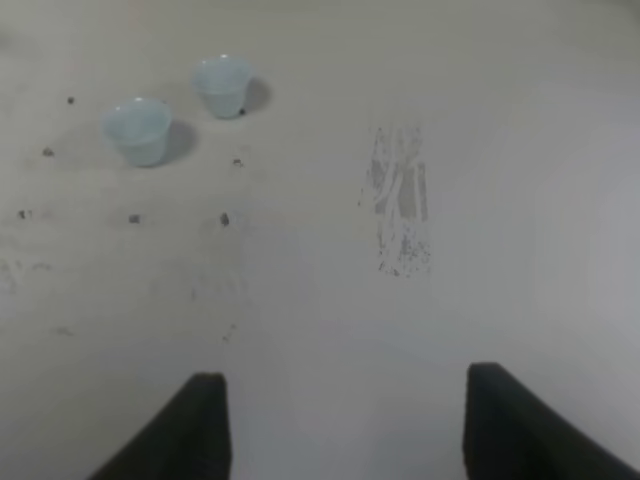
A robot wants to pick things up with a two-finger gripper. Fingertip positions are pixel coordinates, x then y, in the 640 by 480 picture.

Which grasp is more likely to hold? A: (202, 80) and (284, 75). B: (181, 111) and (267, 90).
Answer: B

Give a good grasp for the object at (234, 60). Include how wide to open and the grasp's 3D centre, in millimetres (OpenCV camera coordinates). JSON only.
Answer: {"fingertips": [[183, 105], [267, 94]], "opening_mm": 76, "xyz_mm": [-83, -130, 545]}

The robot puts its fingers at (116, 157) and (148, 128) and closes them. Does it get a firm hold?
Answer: No

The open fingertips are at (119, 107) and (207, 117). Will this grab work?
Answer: No

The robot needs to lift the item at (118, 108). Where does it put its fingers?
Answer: [[96, 159], [190, 135]]

